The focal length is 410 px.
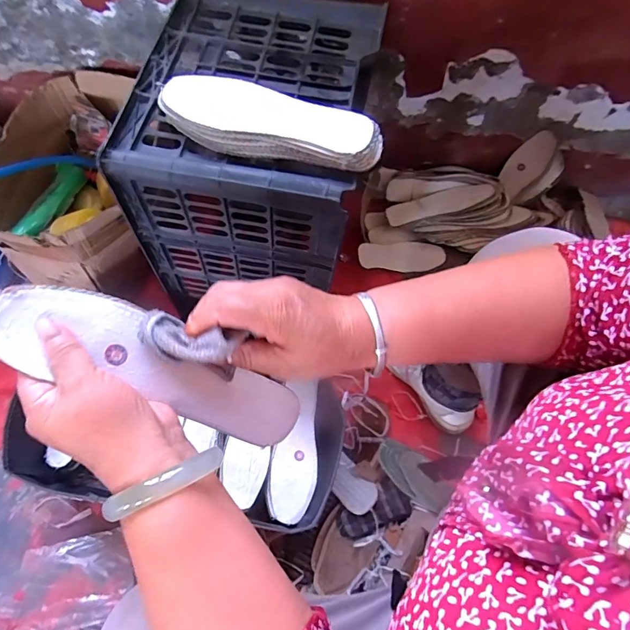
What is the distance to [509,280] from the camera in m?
0.33

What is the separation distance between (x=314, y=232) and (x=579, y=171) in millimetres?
789

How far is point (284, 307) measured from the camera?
26.3cm

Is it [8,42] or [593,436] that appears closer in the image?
[593,436]

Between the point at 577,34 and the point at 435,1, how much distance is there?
9.18 inches

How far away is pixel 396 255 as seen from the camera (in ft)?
3.05

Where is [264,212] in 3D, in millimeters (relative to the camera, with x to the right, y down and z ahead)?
(-61, -117, 470)

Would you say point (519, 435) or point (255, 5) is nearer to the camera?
point (519, 435)

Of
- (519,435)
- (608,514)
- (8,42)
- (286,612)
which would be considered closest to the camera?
(608,514)

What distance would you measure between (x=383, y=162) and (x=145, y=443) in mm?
877

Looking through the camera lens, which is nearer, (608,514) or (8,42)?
(608,514)

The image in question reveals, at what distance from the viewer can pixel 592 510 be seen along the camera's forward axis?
0.21 meters

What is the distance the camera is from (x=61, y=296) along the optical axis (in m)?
0.26

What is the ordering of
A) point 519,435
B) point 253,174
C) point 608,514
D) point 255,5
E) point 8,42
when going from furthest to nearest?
point 8,42 > point 255,5 > point 253,174 > point 519,435 > point 608,514

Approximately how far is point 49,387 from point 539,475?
0.28 metres

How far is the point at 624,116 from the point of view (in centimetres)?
84.8

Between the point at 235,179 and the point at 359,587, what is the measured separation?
64.5 centimetres

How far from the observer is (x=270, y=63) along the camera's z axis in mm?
508

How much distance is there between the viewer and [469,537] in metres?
0.26

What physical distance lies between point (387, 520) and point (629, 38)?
0.86m

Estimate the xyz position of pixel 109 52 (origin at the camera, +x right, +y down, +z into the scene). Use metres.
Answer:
(-0.393, -0.499, 0.746)

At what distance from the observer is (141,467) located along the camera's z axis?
0.739 feet

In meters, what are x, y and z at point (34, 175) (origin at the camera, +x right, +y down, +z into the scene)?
(-0.570, -0.281, 0.780)
